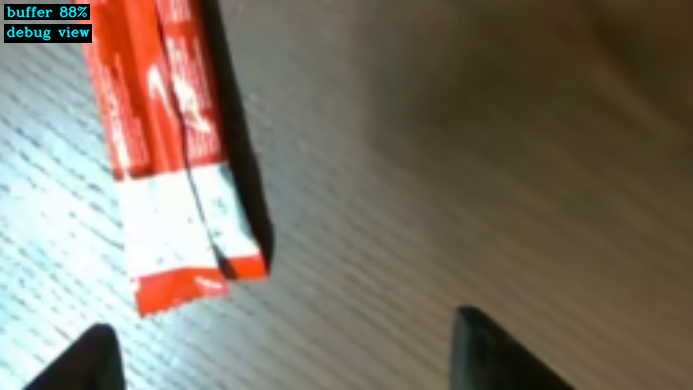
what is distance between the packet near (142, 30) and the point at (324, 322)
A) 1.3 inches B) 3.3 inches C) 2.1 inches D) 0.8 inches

B

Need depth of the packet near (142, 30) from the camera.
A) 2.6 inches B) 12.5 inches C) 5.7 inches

C

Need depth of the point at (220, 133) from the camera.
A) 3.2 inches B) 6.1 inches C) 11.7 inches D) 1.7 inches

B

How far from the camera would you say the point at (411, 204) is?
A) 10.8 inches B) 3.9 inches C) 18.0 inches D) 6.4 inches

D

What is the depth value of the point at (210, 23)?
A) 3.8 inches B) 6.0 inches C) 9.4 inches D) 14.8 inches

B

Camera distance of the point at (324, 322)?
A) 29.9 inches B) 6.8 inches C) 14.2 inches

B

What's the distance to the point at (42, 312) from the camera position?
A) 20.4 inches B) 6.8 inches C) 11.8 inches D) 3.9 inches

B

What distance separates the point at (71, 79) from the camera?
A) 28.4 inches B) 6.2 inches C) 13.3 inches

B

